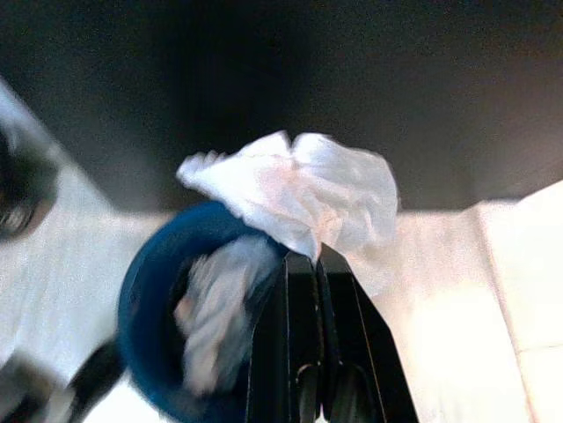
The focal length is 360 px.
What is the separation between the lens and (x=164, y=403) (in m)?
0.423

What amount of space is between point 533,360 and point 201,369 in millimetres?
707

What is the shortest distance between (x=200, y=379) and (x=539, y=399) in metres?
0.704

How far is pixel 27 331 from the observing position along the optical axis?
0.638 meters

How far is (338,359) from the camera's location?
2.63 inches

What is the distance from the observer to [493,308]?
2.579 ft

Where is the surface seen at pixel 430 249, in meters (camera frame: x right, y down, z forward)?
(0.338, 0.099, 0.810)

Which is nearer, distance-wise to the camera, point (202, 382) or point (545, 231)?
point (202, 382)

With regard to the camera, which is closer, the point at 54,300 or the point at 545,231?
the point at 54,300

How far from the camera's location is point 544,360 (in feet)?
2.504

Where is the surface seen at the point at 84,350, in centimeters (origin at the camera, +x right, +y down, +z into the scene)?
(-35.5, 26.0, 64.3)

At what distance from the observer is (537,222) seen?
0.881 m

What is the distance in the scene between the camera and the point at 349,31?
31.2cm

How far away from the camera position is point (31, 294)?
0.659 m

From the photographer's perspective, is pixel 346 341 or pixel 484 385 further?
pixel 484 385

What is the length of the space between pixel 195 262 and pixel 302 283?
530mm

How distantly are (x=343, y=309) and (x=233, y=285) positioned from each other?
498 mm

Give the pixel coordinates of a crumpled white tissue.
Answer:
(303, 193)
